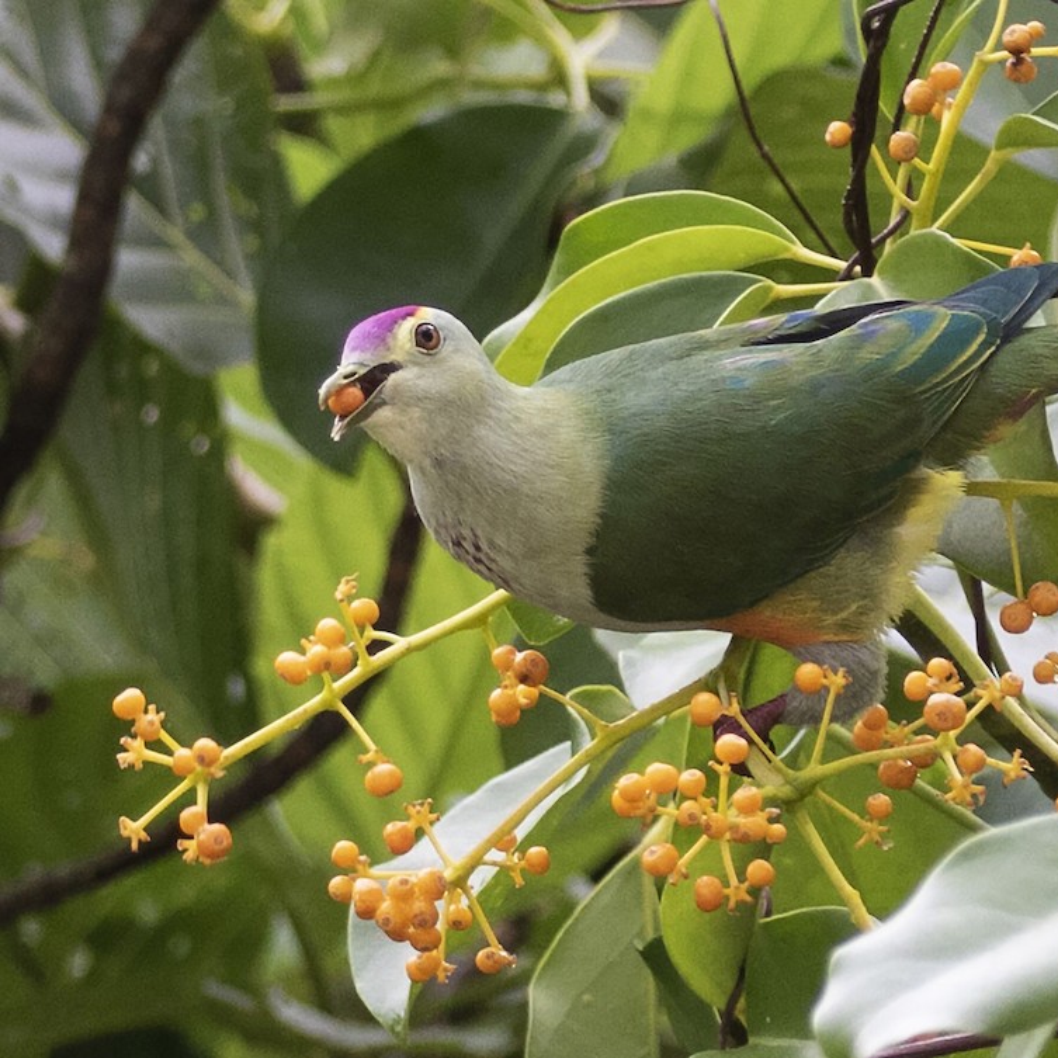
[request] Determine whether the orange berry cluster at pixel (x=423, y=895) is narrower than 7.7 centimeters. Return a boolean.
[reply] True
[request] Let me know the depth of the orange berry cluster at pixel (x=423, y=895). Roughly is fine. Tell me briefly.
[reply] Roughly 57 centimeters from the viewpoint.
